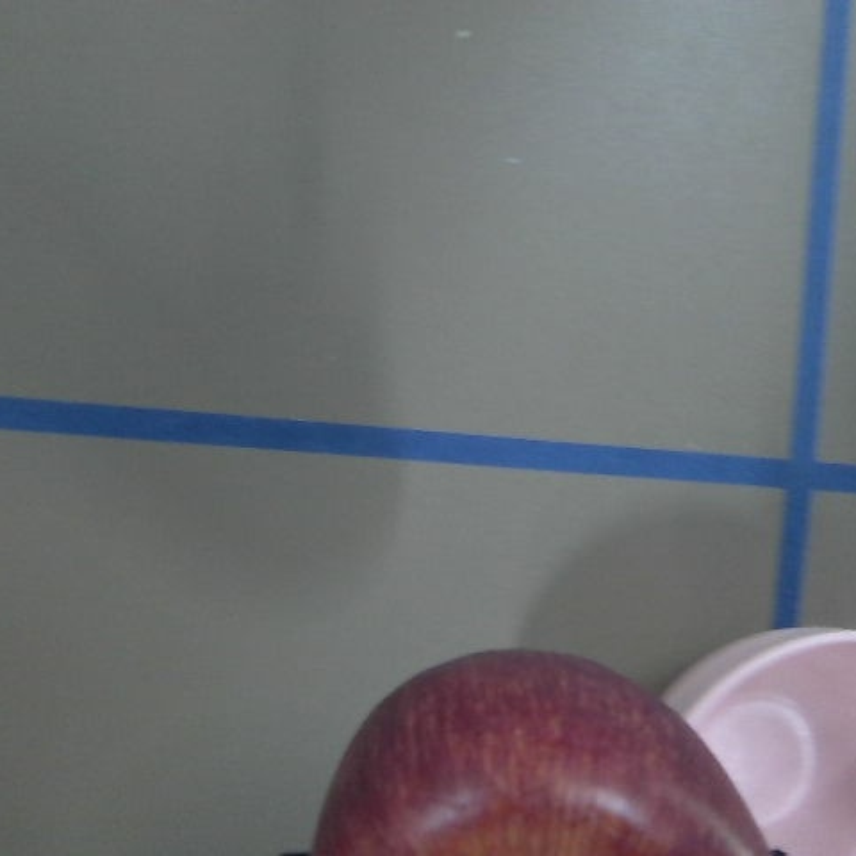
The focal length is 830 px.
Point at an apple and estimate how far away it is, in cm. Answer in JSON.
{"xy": [502, 753], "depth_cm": 14.5}
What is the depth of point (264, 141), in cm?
25.7
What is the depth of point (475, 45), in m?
0.266
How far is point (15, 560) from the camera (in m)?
0.248
